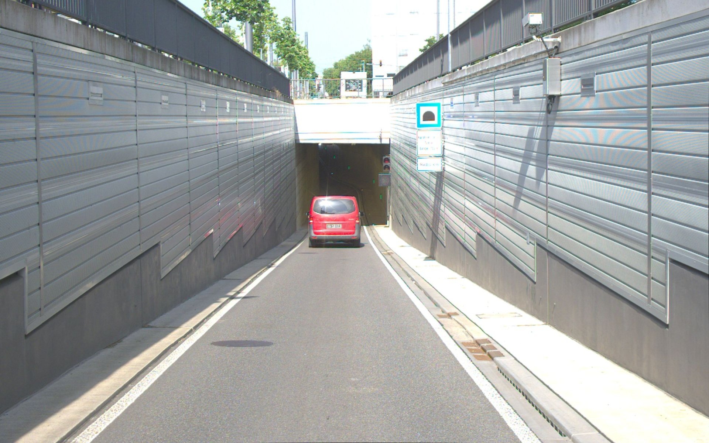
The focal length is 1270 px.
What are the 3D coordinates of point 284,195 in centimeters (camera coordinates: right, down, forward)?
(-235, -77, 4429)

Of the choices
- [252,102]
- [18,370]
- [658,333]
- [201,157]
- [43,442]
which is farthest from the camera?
[252,102]

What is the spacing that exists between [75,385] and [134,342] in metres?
3.25

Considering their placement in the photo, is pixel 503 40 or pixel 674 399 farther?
pixel 503 40

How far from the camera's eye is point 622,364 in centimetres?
1161

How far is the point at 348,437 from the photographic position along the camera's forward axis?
8372mm

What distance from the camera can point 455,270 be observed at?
27.7 m

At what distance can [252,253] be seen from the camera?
3016 centimetres

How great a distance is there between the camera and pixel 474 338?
47.7ft

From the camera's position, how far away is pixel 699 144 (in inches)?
352

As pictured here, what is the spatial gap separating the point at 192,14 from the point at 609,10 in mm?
10046

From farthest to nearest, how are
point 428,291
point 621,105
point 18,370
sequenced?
1. point 428,291
2. point 621,105
3. point 18,370

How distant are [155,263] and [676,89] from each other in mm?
7808

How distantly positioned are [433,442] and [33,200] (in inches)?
140

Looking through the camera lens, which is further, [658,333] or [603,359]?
[603,359]

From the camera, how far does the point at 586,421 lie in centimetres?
871

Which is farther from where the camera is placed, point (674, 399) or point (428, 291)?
point (428, 291)

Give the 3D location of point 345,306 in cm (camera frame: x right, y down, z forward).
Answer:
(-10, 133, 1886)

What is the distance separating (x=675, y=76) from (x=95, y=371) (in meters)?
5.59

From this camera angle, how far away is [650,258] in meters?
10.5

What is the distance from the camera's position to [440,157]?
2967cm

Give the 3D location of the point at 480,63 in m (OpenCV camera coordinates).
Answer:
(2.60, -3.10, 25.64)

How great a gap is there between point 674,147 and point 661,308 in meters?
1.35
